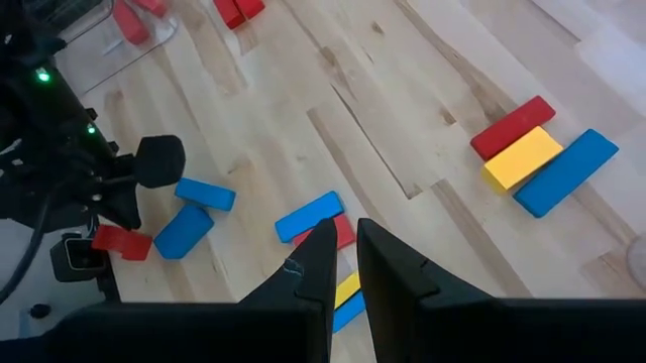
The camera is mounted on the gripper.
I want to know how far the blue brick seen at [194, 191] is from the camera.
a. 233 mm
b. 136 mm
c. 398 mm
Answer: c. 398 mm
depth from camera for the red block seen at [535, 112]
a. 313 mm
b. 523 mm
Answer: a. 313 mm
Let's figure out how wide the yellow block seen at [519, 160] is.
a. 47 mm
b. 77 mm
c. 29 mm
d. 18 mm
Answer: c. 29 mm
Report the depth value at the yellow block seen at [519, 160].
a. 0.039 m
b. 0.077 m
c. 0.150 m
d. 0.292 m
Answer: d. 0.292 m
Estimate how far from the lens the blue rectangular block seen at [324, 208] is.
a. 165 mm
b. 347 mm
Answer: b. 347 mm
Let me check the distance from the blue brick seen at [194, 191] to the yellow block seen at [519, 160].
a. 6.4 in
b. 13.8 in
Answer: b. 13.8 in
